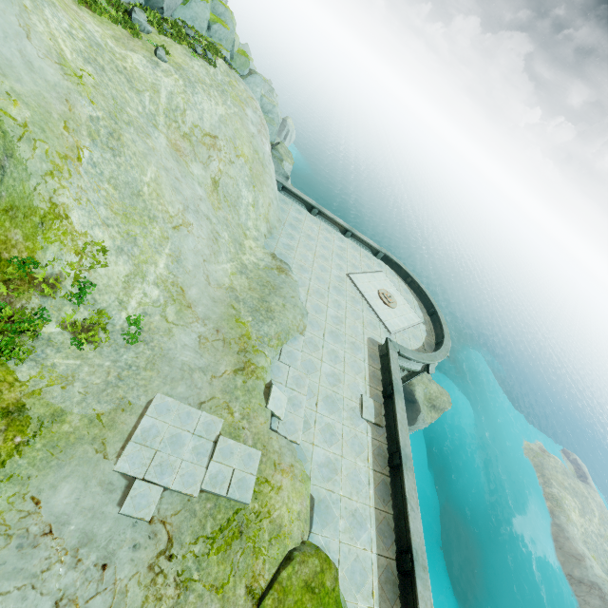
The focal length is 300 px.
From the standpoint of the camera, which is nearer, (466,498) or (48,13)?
(48,13)

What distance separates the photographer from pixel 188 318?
40.4 feet

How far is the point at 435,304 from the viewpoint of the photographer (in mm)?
27328

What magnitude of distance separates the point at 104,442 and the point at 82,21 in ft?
51.3

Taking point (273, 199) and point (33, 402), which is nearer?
point (33, 402)

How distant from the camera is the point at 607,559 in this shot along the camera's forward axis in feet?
120

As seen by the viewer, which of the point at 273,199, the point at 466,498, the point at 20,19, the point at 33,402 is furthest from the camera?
the point at 466,498

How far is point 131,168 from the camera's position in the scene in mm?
11398

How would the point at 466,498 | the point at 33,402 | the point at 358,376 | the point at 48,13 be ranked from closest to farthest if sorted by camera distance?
the point at 33,402 < the point at 48,13 < the point at 358,376 < the point at 466,498

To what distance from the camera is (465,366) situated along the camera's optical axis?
56.4 meters

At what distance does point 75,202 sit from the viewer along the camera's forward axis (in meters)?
9.45

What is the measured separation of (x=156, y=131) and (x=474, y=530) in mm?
46543

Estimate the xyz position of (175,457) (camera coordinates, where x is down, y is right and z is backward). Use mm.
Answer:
(4546, -3814, -9008)

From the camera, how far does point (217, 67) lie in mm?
19250

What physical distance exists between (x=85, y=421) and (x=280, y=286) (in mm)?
10919

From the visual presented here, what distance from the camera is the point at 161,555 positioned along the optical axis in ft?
25.1

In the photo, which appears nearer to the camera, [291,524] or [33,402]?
[33,402]

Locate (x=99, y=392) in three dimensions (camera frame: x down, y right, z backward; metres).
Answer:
(2.64, -6.09, -9.04)

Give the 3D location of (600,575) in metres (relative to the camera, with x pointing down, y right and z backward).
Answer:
(28.35, 31.04, -31.78)

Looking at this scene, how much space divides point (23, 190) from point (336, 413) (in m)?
13.8

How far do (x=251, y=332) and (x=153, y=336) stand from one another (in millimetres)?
4163

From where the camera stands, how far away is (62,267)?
30.7ft

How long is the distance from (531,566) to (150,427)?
44.1 metres
